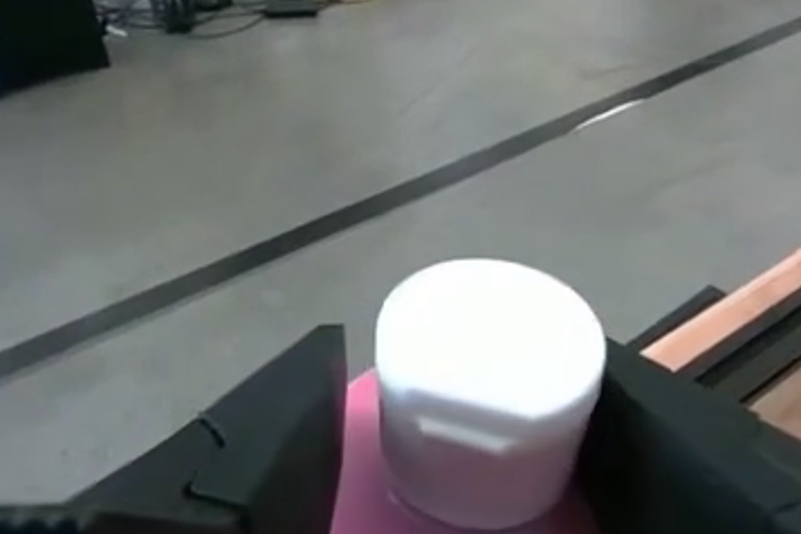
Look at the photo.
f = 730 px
* **the pink bottle at (488, 409) camera depth:** 8 cm.
